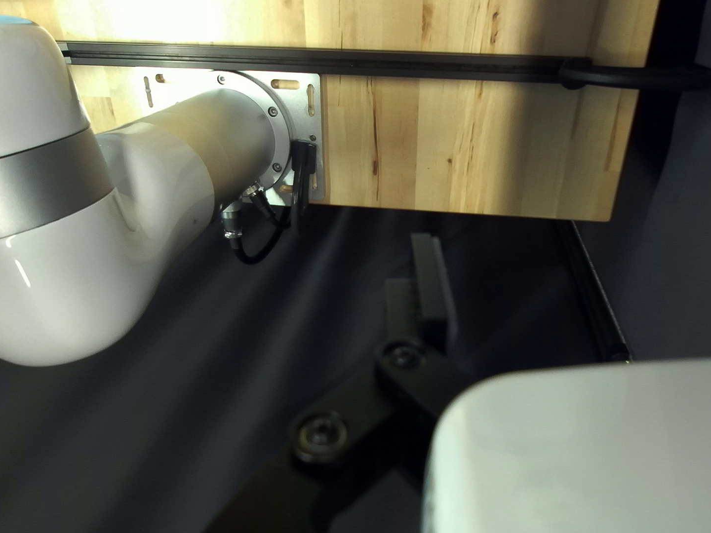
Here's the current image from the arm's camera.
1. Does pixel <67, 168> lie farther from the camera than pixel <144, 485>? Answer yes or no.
no
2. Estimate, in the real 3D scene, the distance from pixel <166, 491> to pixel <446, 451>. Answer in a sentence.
Going straight from pixel <166, 491> to pixel <446, 451> covers 509mm.
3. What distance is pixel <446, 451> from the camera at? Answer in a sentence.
As far as I can tell, pixel <446, 451> is 71mm from the camera.
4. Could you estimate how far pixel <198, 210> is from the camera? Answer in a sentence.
Measured from the camera, pixel <198, 210> is 374mm away.
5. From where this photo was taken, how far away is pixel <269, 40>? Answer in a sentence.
The depth of pixel <269, 40> is 487mm.
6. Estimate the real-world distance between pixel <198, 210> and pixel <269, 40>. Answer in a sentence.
The segment joining pixel <198, 210> and pixel <269, 40> has a length of 206mm.
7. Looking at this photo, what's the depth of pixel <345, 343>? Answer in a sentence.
As far as I can tell, pixel <345, 343> is 704mm from the camera.
